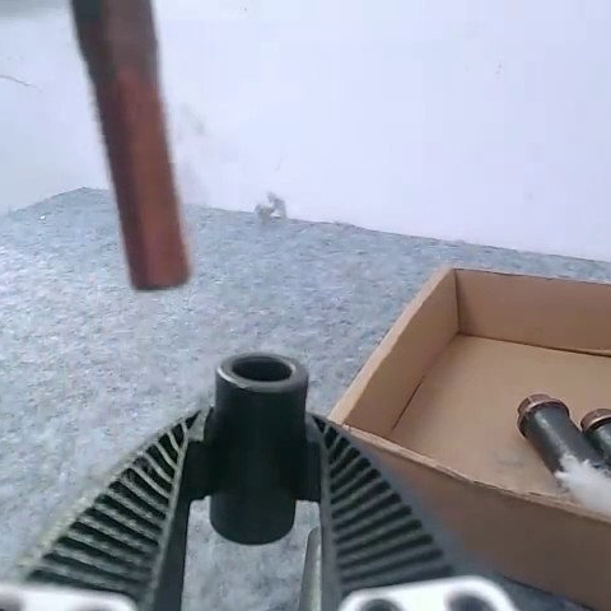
the box @ (x=420, y=345) is the destination; in depth from the camera, the black sleeve @ (x=257, y=434) goes farther
In order to be centred horizontally, the box @ (x=420, y=345) would have to be shifted to the left.
The horizontal direction the box @ (x=420, y=345) must move in the image to reach the black sleeve @ (x=257, y=434) is left.
